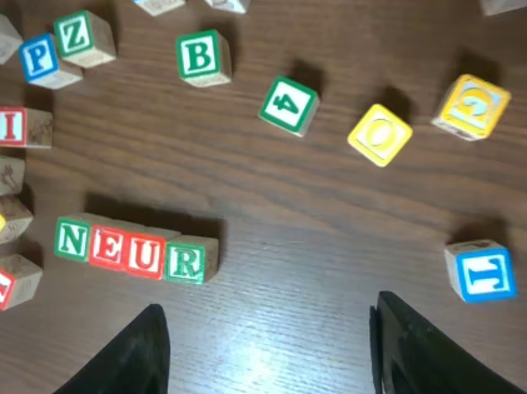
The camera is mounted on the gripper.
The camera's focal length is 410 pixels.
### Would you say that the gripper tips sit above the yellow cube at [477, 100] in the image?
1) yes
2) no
2

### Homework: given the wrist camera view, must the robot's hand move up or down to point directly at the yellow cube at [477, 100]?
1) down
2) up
2

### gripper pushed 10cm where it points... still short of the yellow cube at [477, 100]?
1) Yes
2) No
1

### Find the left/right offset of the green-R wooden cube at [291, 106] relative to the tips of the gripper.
right: 1.9cm

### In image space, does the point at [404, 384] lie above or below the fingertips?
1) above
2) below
2

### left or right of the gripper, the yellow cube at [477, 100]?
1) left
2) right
2

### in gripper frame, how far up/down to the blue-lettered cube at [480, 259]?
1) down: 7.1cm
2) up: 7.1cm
1

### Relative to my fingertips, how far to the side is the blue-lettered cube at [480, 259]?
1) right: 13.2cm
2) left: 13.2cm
1

